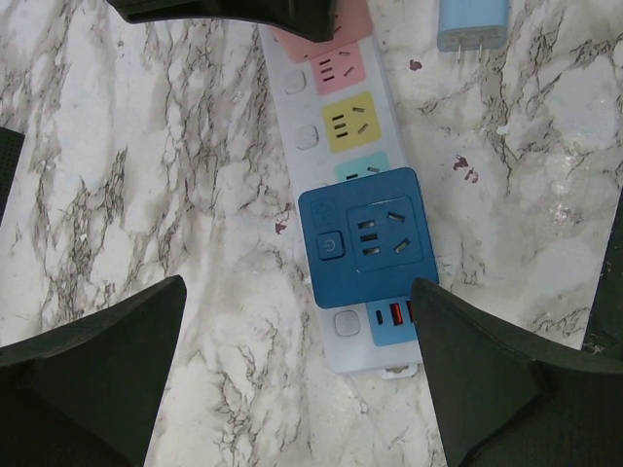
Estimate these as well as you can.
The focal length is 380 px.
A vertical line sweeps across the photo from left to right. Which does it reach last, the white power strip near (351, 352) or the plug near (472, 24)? the plug
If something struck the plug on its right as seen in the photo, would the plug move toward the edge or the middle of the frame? the middle
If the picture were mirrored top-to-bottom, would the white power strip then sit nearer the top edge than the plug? yes
